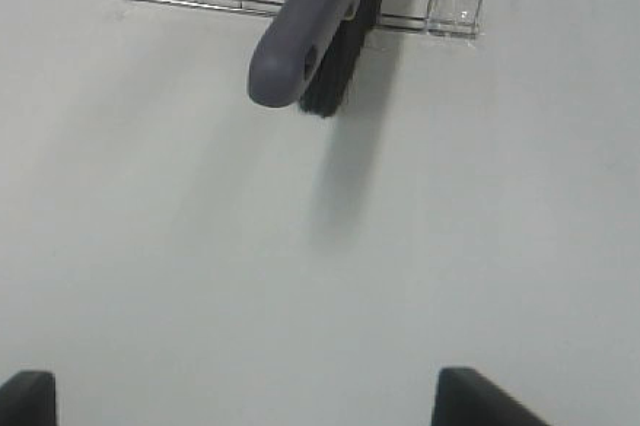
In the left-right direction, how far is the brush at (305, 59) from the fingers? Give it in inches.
right by 1.3
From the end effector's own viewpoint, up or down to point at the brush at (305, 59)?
up
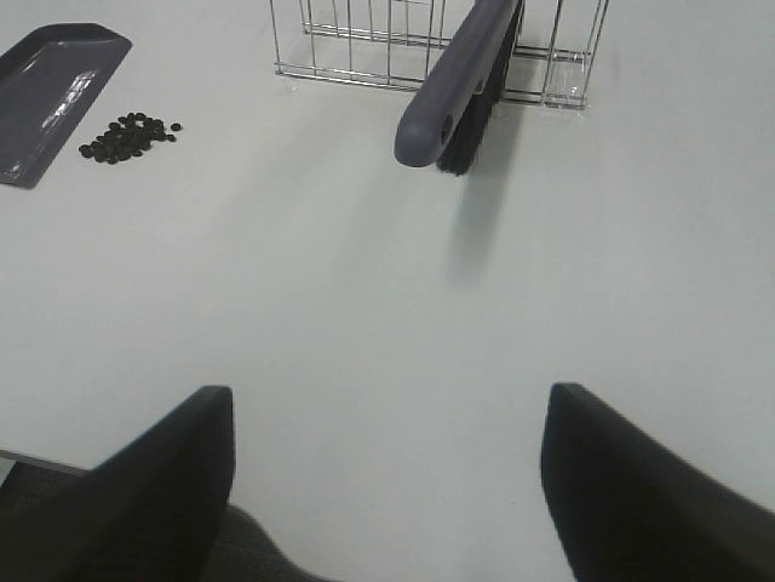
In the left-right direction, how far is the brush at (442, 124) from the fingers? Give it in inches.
right by 1.4
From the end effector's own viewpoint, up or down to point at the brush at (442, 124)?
up
